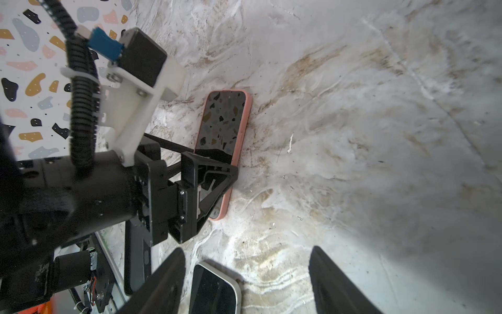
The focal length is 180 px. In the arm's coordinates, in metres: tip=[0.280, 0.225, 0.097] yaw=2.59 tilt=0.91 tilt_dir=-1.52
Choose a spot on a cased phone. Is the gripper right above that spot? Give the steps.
Cased phone: at (222, 122)
Going straight down, the gripper lands at: (299, 234)
Error right in the image ≈ -0.083 m
Error up in the image ≈ 0.117 m
Image right, in the arm's axes = (cos(yaw), sin(yaw)) = (cos(2.59), sin(2.59)) = (-0.852, 0.524)
Image up, in the arm's axes = (-sin(yaw), cos(yaw)) = (-0.524, -0.852)
Move = error right × image right + error up × image up = -0.083 × (-0.852, 0.524) + 0.117 × (-0.524, -0.852) = (0.009, -0.143) m
Goal = tip + move = (0.280, 0.225) + (0.009, -0.143) = (0.289, 0.082) m
Distance to move = √(0.009² + (-0.143)²) = 0.143 m
Lined up (within 0.02 m)? 0.143 ≥ 0.02, so no
